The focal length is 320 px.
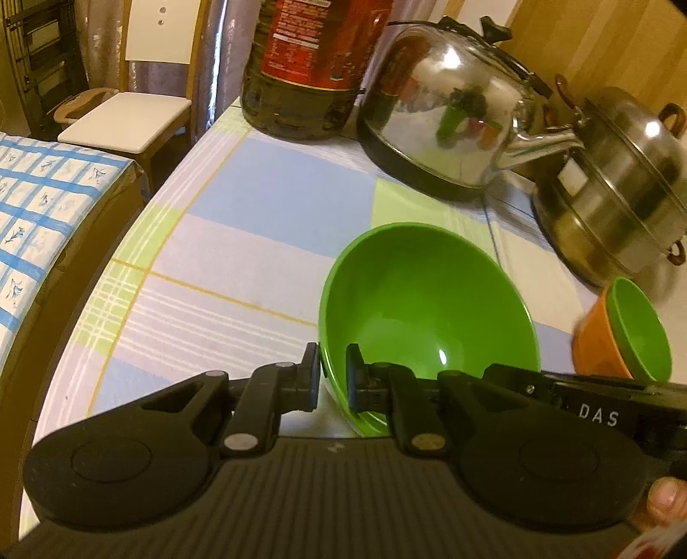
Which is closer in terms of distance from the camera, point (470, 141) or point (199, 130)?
point (470, 141)

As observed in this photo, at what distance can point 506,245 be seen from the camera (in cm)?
39.5

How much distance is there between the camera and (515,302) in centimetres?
18.9

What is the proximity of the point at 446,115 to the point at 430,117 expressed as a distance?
1.9cm

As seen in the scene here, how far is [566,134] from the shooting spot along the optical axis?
26.8 cm

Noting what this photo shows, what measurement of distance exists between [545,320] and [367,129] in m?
0.337

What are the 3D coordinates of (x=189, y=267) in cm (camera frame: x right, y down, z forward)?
(-12.0, -0.4, 24.6)

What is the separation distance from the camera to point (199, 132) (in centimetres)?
126.8

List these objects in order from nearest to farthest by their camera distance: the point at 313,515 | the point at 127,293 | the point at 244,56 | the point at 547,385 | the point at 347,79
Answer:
the point at 313,515 → the point at 547,385 → the point at 127,293 → the point at 347,79 → the point at 244,56

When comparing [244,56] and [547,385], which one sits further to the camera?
[244,56]

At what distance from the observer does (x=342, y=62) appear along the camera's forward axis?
31.0 centimetres

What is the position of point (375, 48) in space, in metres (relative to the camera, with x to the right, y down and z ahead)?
(0.050, -0.279, 0.327)

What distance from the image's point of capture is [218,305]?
23.7cm

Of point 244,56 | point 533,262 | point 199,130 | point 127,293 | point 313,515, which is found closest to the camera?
point 313,515

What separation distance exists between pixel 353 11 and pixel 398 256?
0.270 m

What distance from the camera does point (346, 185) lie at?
0.366 m

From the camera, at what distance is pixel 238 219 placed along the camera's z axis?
11.44 inches

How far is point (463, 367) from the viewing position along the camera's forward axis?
0.209 meters

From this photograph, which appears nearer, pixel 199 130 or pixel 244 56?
pixel 244 56

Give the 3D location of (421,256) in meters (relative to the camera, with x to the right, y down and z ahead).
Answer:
(0.058, -0.011, 0.211)

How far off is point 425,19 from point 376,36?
100.4cm

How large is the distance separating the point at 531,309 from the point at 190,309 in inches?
14.47

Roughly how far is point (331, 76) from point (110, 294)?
321mm
